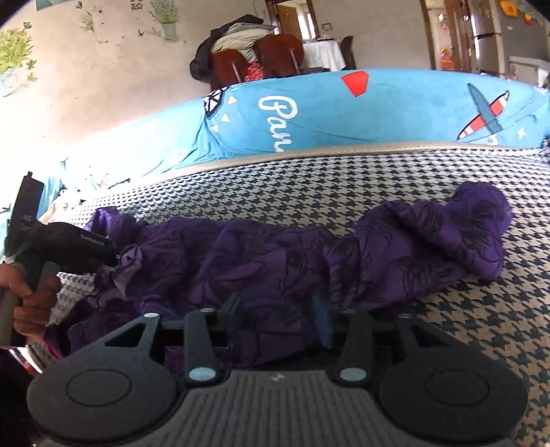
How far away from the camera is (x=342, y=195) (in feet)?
1.189

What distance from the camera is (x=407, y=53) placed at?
2717 mm

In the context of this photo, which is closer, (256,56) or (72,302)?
(72,302)

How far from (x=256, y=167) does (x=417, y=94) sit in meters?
0.378

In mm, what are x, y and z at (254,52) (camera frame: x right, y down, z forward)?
(-159, -1336, 1489)

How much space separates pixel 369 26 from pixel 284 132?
3915 mm

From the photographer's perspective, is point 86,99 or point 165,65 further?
point 165,65

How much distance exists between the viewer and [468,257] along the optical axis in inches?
7.11

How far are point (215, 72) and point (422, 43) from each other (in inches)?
129.71

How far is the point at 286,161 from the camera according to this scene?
1.647 ft

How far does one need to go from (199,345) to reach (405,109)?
1.791ft

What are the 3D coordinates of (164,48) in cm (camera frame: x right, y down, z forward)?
(-80.5, -135.4, 132.7)

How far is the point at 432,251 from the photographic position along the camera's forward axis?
8.02 inches

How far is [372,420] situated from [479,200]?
277 mm

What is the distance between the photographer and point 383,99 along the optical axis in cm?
43.4

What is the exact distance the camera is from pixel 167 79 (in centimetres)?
144.1

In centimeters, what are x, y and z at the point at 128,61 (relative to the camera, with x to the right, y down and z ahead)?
(-93.3, -110.9, 111.6)

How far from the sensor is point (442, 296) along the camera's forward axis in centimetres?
19.3

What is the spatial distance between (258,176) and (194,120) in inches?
9.95

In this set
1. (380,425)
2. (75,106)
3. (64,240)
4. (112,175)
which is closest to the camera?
(380,425)

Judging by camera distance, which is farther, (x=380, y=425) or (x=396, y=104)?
(x=396, y=104)

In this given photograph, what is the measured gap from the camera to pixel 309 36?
10.538 ft

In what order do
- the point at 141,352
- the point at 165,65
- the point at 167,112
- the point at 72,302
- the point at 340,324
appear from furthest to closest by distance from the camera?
the point at 165,65 > the point at 167,112 > the point at 72,302 > the point at 340,324 > the point at 141,352
